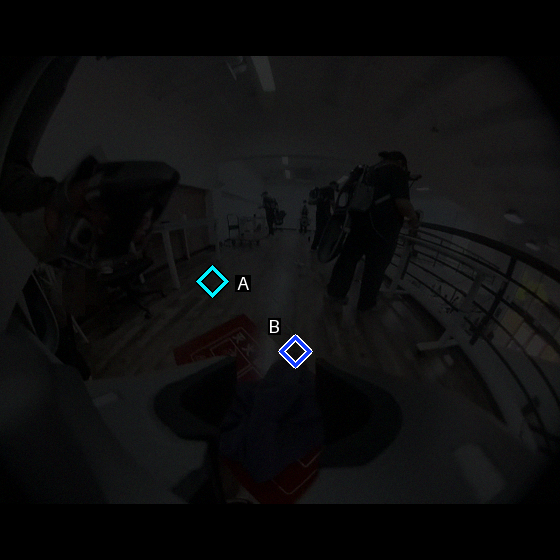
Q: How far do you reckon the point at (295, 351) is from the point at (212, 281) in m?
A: 1.40
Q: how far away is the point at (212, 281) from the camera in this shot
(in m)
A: 1.77
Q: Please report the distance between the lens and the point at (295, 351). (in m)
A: 0.88
